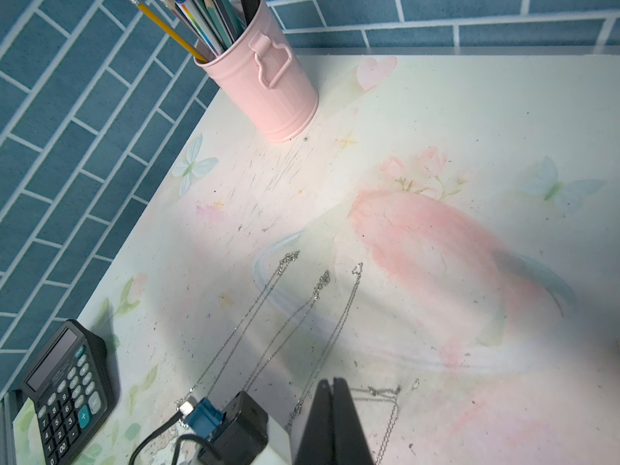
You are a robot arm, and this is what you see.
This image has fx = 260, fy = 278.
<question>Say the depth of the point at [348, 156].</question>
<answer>294 mm.</answer>
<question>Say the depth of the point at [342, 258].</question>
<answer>252 mm.</answer>
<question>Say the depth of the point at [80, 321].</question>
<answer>456 mm.</answer>
